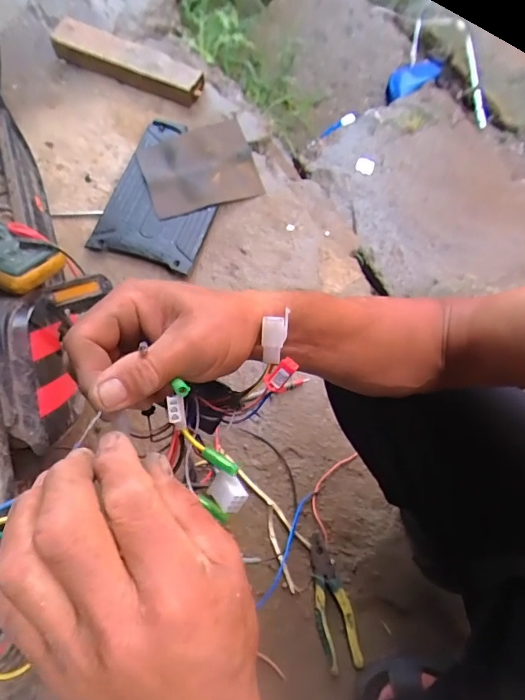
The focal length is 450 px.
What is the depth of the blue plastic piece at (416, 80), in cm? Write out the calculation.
Edges: (385, 93), (442, 64)
Real span across the view ≈ 17.7 cm
Apparent span = √((442 − 385)² + (93 − 64)²) = 64 px
Depth = focal length × real span ÷ apparent span = 450 × 17.7 ÷ 64 = 124.5 cm
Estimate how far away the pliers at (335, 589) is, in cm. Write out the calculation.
Edges: (311, 547), (338, 673)
Real span across the view ≈ 20.4 cm
Apparent span = √((338 − 311)² + (673 − 547)²) = 129 px
Depth = focal length × real span ÷ apparent span = 450 × 20.4 ÷ 129 = 71.2 cm
